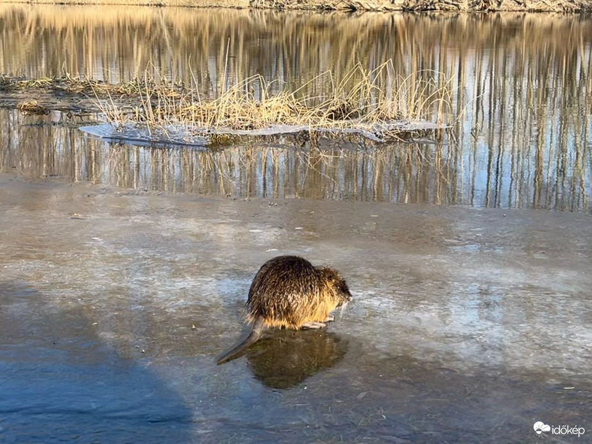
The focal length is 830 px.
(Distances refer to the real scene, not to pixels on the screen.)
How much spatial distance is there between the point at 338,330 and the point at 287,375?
0.70 metres

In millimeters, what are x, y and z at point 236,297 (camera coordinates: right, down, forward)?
(-405, 511, 5641)

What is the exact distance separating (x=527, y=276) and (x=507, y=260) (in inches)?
15.3

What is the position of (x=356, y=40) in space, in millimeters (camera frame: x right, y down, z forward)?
(2219, -6692, 30609)

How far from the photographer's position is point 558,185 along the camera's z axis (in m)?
9.85

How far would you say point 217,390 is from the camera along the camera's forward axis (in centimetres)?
436

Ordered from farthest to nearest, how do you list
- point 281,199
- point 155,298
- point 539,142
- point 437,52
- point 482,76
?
point 437,52 → point 482,76 → point 539,142 → point 281,199 → point 155,298

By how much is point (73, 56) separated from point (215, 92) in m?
8.38

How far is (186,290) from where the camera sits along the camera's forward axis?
5.74m

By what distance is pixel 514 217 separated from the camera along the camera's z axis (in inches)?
309

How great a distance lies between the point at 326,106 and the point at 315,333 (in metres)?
10.2

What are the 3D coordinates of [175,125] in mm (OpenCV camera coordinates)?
(-1925, -1541, 13281)

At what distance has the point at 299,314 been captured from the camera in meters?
5.08

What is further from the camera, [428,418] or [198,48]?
[198,48]

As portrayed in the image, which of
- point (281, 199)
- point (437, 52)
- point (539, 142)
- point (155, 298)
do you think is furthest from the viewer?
point (437, 52)

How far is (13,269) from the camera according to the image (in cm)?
614

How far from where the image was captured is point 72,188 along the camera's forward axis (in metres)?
8.98

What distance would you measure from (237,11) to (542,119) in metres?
39.3

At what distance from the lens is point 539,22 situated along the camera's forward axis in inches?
1635

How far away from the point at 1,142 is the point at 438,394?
31.8 ft

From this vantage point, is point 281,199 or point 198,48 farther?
point 198,48

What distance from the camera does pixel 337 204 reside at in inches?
329

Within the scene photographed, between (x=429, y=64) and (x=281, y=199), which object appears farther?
(x=429, y=64)
